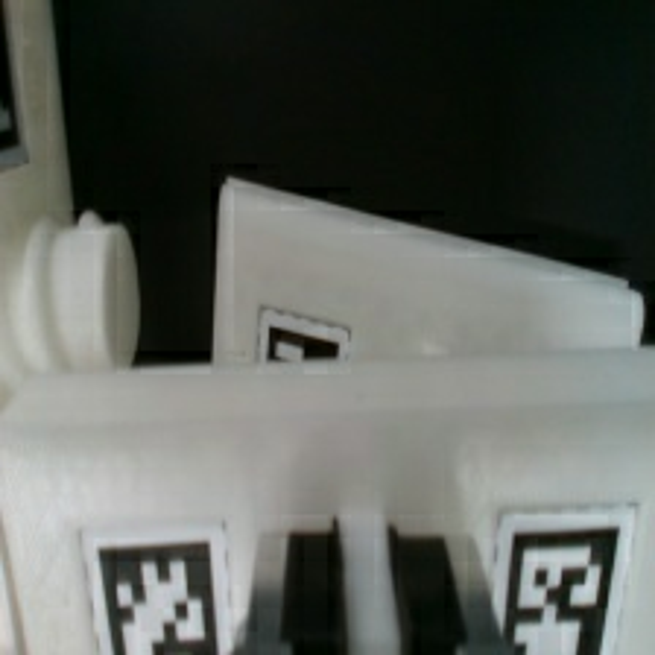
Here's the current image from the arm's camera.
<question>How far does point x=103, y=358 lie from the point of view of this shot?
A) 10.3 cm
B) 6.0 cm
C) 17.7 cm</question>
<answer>A) 10.3 cm</answer>
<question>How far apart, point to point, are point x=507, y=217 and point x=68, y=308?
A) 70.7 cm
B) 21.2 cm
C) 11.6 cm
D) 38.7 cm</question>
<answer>C) 11.6 cm</answer>
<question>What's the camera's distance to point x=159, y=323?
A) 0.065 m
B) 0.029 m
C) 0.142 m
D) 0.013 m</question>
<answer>C) 0.142 m</answer>
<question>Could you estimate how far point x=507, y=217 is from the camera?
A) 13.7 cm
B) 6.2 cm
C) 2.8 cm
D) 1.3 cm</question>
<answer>A) 13.7 cm</answer>
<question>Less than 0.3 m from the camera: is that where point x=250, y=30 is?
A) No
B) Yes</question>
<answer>B) Yes</answer>
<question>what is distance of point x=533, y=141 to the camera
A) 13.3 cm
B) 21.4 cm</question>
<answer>A) 13.3 cm</answer>
